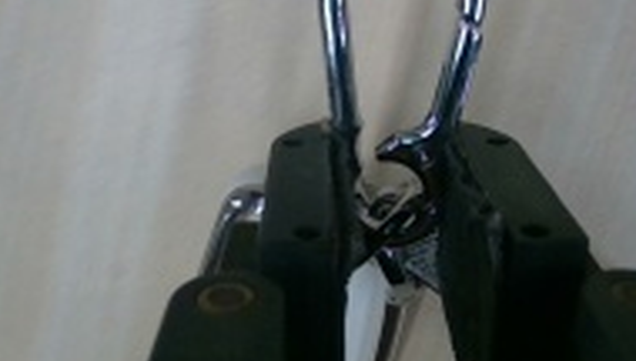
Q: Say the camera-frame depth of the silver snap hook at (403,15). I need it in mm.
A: Approximately 140mm.
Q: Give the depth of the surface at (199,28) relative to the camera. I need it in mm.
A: The camera is 144mm from the surface at (199,28).
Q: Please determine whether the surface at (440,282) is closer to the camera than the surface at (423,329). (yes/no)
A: Yes.
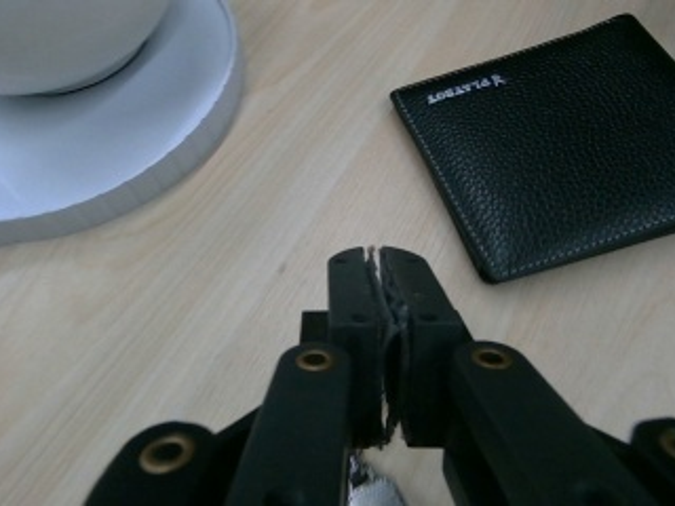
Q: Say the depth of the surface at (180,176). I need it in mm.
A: Approximately 189mm.
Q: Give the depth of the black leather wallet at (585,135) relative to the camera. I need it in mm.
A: The camera is 171mm from the black leather wallet at (585,135).
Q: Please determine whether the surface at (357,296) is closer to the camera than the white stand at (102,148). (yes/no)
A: Yes.
